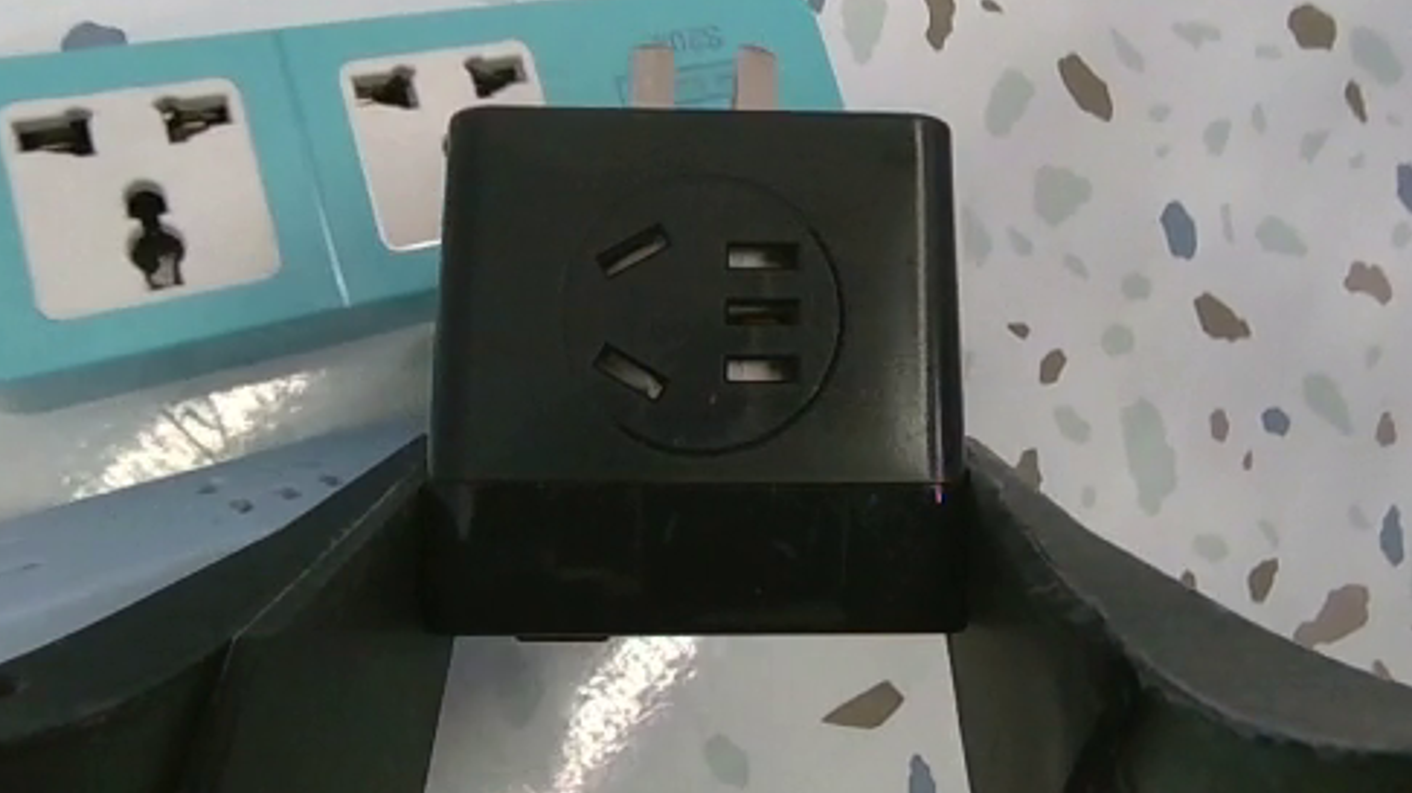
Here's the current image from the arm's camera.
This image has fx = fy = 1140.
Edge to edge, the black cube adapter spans 0.058 metres.
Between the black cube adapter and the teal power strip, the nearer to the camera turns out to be the black cube adapter.
